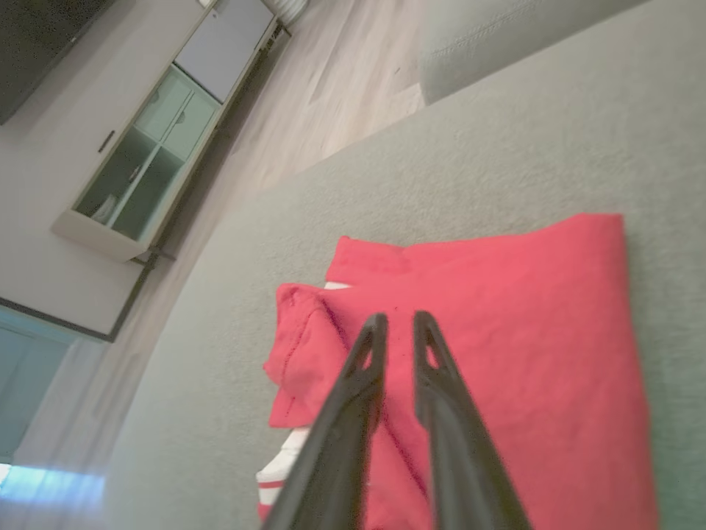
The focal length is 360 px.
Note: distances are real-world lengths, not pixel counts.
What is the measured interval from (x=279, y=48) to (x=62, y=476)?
2969 millimetres

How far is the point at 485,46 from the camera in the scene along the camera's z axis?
1.460 ft

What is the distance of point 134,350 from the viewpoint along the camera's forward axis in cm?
182.2

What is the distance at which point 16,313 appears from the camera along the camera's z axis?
73.20 inches

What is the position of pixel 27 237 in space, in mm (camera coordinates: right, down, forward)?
(-1592, -132, 1917)

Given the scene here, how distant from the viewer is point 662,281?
132mm

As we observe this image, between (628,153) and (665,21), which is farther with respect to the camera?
(665,21)

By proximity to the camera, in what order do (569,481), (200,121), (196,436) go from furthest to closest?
(200,121), (196,436), (569,481)

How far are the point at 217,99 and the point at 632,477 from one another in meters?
2.649

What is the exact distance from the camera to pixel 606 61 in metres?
0.217

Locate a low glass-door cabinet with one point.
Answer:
[145, 162]

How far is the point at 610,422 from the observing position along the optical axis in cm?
10.4

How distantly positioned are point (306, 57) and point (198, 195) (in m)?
1.054

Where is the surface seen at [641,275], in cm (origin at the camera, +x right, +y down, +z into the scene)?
(12.1, 0.4, 13.8)

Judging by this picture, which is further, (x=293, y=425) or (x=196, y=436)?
(x=196, y=436)

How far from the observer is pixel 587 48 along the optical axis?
0.238 meters

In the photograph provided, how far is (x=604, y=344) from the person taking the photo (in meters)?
0.116

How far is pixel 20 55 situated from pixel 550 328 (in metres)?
2.679
